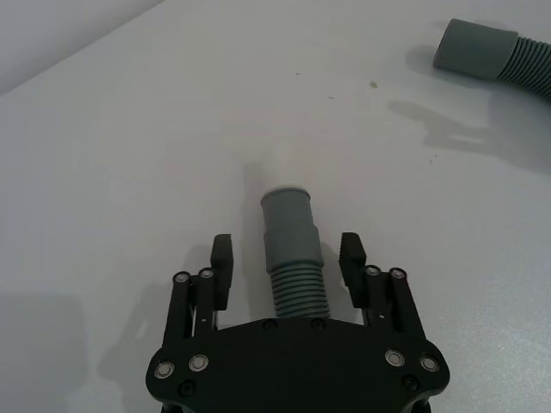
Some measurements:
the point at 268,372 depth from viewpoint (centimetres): 9.2
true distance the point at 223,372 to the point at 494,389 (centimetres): 11.4
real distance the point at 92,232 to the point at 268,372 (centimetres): 10.8
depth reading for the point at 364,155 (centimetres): 18.2
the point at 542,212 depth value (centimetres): 18.0
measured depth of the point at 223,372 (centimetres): 9.3
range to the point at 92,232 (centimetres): 15.4
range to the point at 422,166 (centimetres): 18.4
